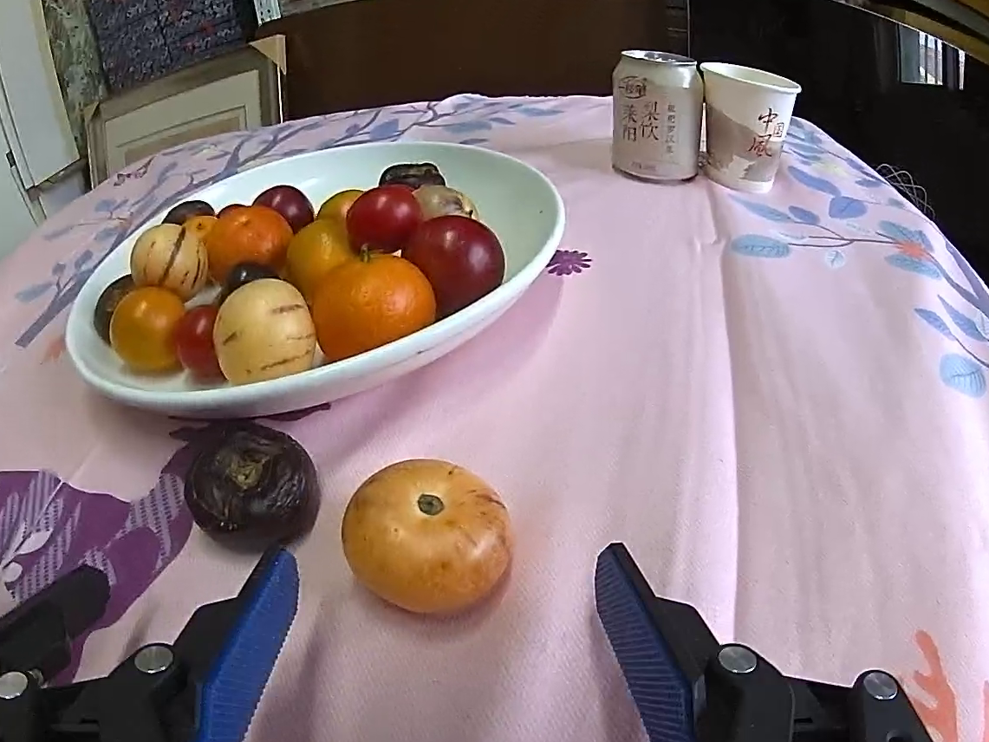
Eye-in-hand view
Prompt: How far does the small red fruit at column 380, row 222 lie from the point of view of this shot? (Unit: inches) Answer in JSON.
Response: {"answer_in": 7.9}

Prompt: Is it the plate at column 524, row 210 or the tan-orange round fruit at column 424, row 530 that's closer to the camera? Answer in JSON.
Response: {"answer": "tan-orange round fruit"}

Prompt: What gripper opening do I need for the tan-orange round fruit at column 424, row 530? (Unit: inches) Answer in JSON.
Response: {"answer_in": 1.7}

